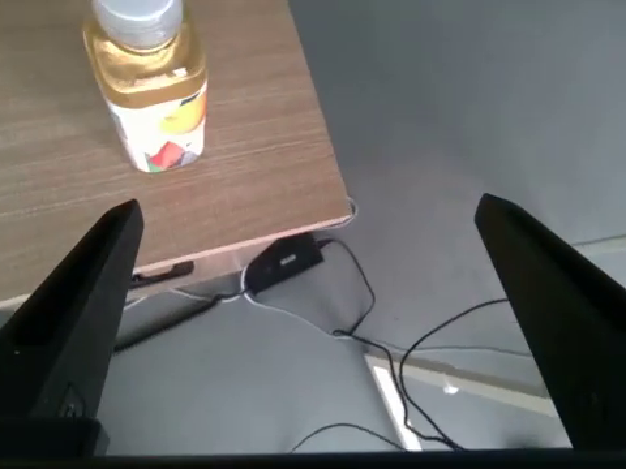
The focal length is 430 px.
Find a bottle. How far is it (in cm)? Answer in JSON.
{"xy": [146, 54], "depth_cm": 21.8}
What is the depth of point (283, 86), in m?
0.396
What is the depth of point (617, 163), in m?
1.368
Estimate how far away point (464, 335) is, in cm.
118.7
